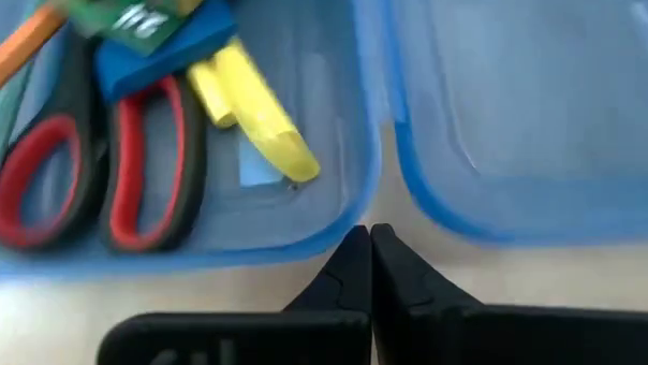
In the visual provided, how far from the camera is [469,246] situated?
109 millimetres

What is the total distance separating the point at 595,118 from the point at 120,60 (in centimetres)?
17.0

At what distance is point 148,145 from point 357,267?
0.098m

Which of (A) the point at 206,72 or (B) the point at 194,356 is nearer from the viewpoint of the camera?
(B) the point at 194,356

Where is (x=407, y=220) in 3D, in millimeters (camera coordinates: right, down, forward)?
(27, 12, 114)

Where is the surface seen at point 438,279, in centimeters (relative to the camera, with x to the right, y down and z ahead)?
(2.3, 1.9, 6.9)

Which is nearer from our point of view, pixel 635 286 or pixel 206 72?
pixel 635 286

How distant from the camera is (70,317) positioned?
11.4 centimetres

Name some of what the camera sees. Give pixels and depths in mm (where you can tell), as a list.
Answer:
- blue eraser (166,56): 124 mm
- orange pencil (26,45)
- notch (379,206): 116 mm

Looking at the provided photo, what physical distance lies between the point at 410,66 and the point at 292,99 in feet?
0.154

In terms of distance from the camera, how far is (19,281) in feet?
0.390

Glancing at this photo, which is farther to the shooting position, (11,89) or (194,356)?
(11,89)

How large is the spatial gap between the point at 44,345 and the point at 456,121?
0.513 feet

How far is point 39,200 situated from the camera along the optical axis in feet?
0.417

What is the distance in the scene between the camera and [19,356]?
0.367ft

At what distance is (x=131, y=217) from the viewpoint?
0.119 metres

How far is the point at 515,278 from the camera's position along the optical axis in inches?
4.13

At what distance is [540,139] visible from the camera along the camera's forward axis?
0.388 ft
